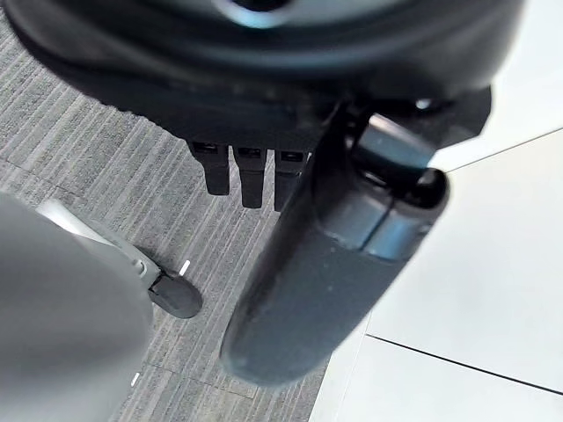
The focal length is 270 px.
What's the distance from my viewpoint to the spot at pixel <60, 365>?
13.2cm
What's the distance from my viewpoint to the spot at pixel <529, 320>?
35.3cm
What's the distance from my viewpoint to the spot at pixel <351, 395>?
57.6cm
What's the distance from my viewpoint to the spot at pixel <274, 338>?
7.0cm
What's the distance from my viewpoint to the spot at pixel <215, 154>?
10.6cm
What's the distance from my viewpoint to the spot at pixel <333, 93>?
5.3cm
